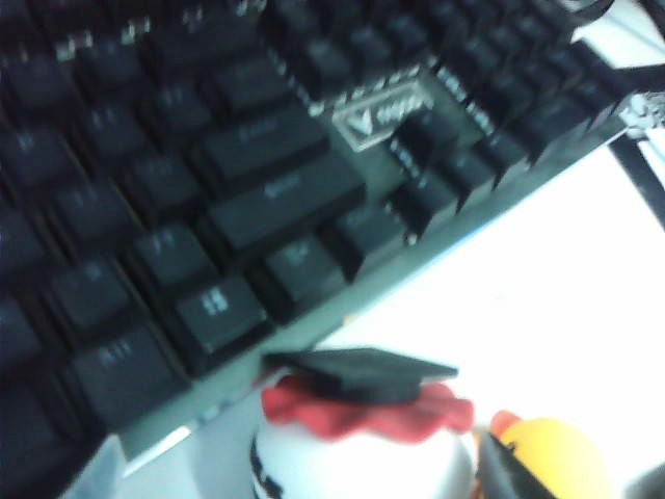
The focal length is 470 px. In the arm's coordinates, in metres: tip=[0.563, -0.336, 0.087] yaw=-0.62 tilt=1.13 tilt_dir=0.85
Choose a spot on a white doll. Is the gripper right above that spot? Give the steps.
White doll: pixel (358, 442)
Where the gripper would land: (291, 444)
Offset right in the image ≈ 0.013 m
Offset up in the image ≈ 0.001 m
Image right, in the arm's axes = (cos(yaw), sin(yaw)) = (cos(-0.62), sin(-0.62)) = (0.814, -0.581)
Image up, in the arm's axes = (-sin(yaw), cos(yaw)) = (0.581, 0.814)
Move = offset right × image right + offset up × image up = 0.013 × (0.814, -0.581) + 0.001 × (0.581, 0.814) = (0.011, -0.007) m
New position = tip + move = (0.563, -0.336) + (0.011, -0.007) = (0.574, -0.343) m
Length of the move = √(0.011² + (-0.007)²) = 0.013 m
Lined up (within 0.02 m)? 0.013 < 0.02, so yes
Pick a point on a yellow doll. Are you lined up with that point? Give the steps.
Yellow doll: pixel (556, 462)
Where the gripper would land: (291, 444)
Offset right in the image ≈ 0.063 m
Offset up in the image ≈ 0.002 m
Image right, in the arm's axes = (cos(yaw), sin(yaw)) = (cos(-0.62), sin(-0.62)) = (0.814, -0.581)
Image up, in the arm's axes = (-sin(yaw), cos(yaw)) = (0.581, 0.814)
Move = offset right × image right + offset up × image up = 0.063 × (0.814, -0.581) + 0.002 × (0.581, 0.814) = (0.052, -0.035) m
New position = tip + move = (0.563, -0.336) + (0.052, -0.035) = (0.615, -0.371) m
Length of the move = √(0.052² + (-0.035)²) = 0.063 m
Lined up (within 0.02 m)? 0.063 ≥ 0.02, so no
